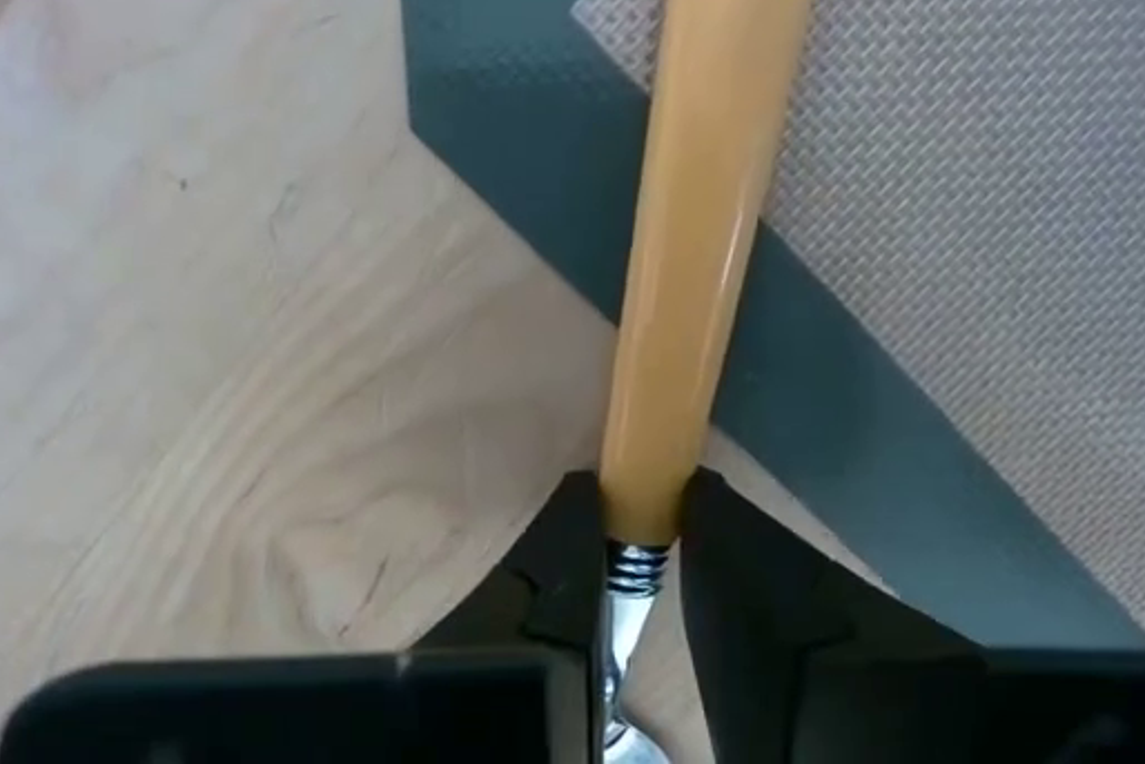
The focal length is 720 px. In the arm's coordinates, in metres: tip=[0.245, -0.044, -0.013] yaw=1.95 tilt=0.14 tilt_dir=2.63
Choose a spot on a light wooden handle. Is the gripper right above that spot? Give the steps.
Light wooden handle: pixel (736, 3)
Where the gripper would land: (633, 496)
Offset right in the picture ≈ 0.010 m
Offset up in the picture ≈ 0.067 m
Picture right, in the arm's axes = (cos(yaw), sin(yaw)) = (cos(1.95), sin(1.95)) = (-0.370, 0.929)
Picture up, in the arm's axes = (-sin(yaw), cos(yaw)) = (-0.929, -0.370)
Move = offset right × picture right + offset up × picture up = 0.010 × (-0.370, 0.929) + 0.067 × (-0.929, -0.370) = (-0.066, -0.015) m
Goal = tip + move = (0.245, -0.044) + (-0.066, -0.015) = (0.179, -0.059) m
Length of the move = √((-0.066)² + (-0.015)²) = 0.068 m
Lined up (within 0.02 m)? 0.068 ≥ 0.02, so no
